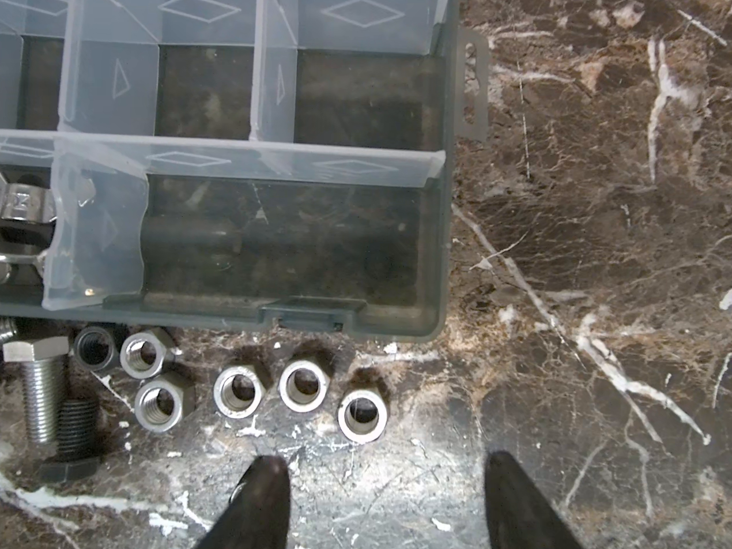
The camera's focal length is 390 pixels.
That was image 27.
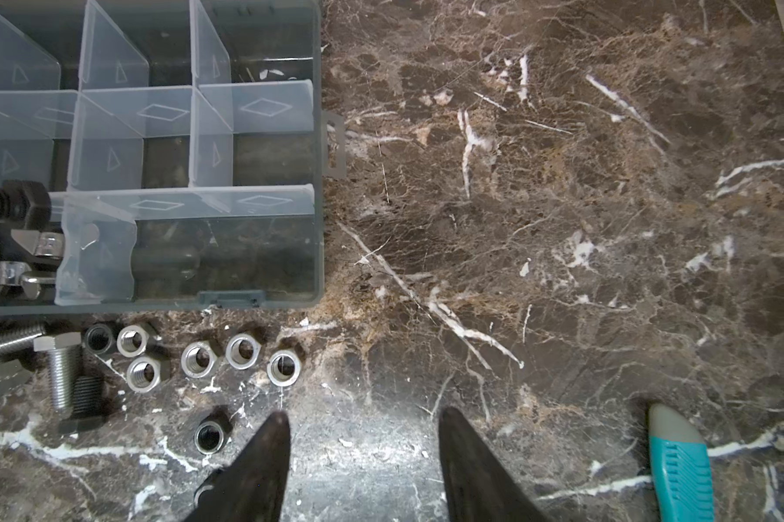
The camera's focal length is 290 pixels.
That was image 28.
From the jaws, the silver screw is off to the left as seen in the photo.
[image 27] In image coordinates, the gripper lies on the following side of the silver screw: right.
